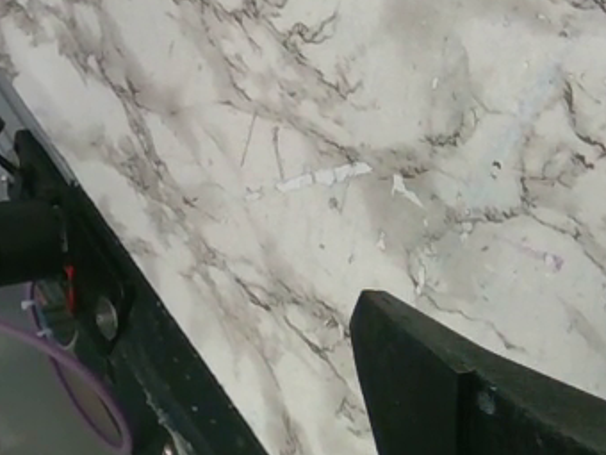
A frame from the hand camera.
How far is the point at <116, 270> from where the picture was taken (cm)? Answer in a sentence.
The depth of the point at <116, 270> is 50.9 centimetres.
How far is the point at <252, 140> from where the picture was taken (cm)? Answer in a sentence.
The depth of the point at <252, 140> is 39.0 centimetres.
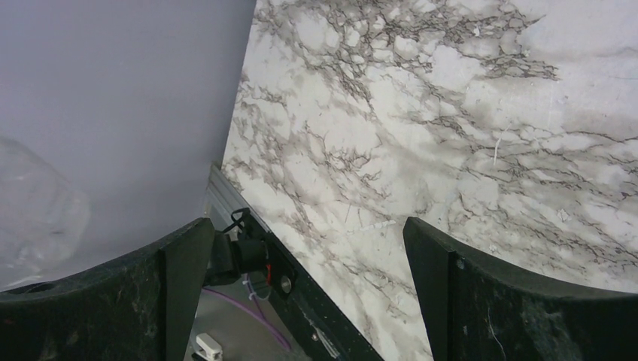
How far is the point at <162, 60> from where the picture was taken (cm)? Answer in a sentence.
The depth of the point at <162, 60> is 62.2 centimetres.
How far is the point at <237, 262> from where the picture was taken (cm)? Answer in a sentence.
The depth of the point at <237, 262> is 56.3 centimetres.
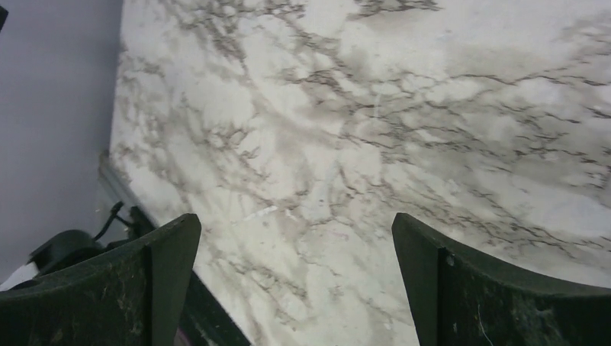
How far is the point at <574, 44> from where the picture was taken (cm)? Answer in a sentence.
The depth of the point at <574, 44> is 17.0 centimetres.
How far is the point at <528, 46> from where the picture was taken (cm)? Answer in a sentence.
The depth of the point at <528, 46> is 18.3 centimetres.
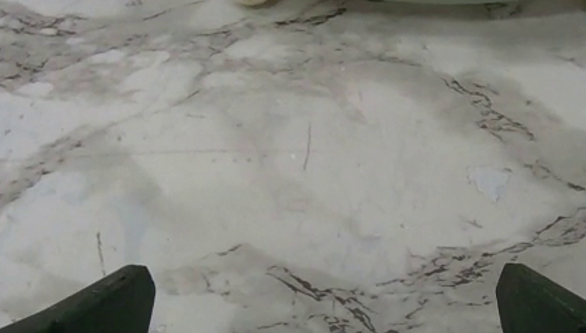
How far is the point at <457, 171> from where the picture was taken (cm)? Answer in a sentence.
The depth of the point at <457, 171> is 21.7 centimetres.
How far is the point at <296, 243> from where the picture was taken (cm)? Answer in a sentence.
The depth of the point at <296, 243> is 20.7 centimetres.
